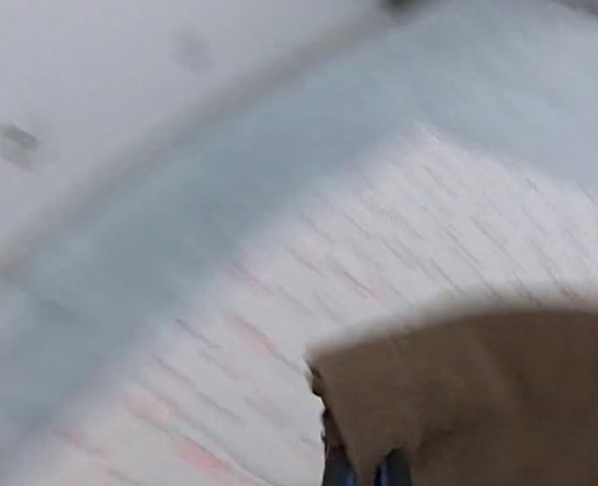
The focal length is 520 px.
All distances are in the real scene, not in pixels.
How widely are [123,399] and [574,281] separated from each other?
1.046 feet

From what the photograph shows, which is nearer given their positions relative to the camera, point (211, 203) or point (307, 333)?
point (307, 333)

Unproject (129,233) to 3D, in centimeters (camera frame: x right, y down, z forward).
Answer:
(-13.9, -1.2, 41.7)

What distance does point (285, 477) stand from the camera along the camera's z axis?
0.243m

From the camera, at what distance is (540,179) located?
0.465 metres

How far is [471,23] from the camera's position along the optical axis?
0.943m

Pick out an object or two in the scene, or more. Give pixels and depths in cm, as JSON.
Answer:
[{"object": "pale blue cover", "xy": [557, 77], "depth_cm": 72.3}]

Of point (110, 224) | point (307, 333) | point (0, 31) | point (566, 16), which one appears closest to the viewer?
point (307, 333)

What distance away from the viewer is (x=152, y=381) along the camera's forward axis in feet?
0.969

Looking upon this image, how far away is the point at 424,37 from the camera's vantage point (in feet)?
2.775

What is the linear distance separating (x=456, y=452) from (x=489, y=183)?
14.83 inches

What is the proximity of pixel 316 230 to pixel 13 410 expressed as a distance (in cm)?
25.2

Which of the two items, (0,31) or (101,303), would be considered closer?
(101,303)

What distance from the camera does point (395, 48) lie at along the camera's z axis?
0.792 m

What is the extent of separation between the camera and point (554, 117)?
0.593 m

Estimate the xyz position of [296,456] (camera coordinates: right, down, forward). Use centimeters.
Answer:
(-0.3, 10.8, 25.2)

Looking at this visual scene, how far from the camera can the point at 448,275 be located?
356 millimetres

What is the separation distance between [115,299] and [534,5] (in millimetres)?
1221
